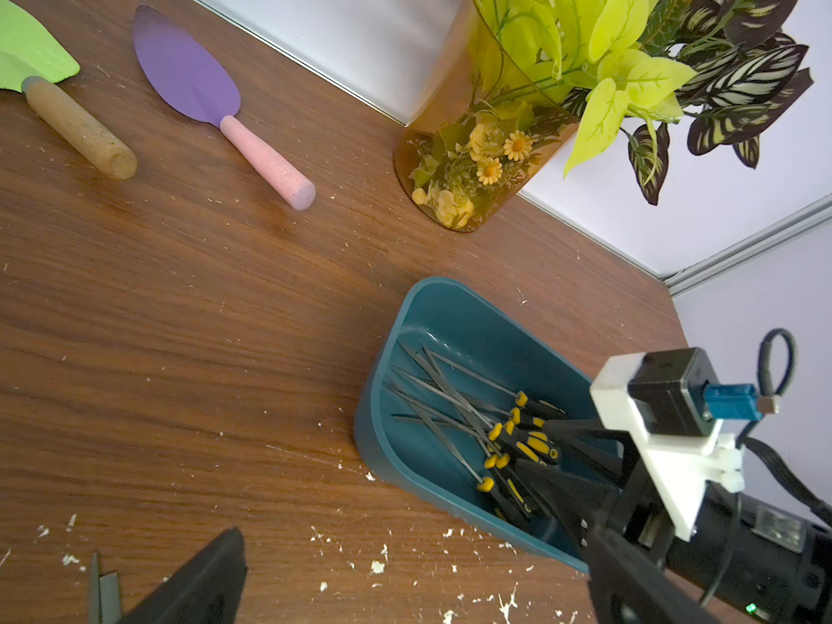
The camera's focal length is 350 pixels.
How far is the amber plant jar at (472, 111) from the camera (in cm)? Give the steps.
Real size ~ 16.2 cm
Opposite edges: (399, 179), (519, 68)
Size in pixels = sqrt((519 - 399)**2 + (179 - 68)**2) = 163 px
Depth = focal length * real size / size in pixels = 350 * 16.2 / 163 = 34.8 cm
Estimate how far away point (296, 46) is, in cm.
41.6
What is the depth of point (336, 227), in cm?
34.4
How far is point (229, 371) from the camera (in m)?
0.25
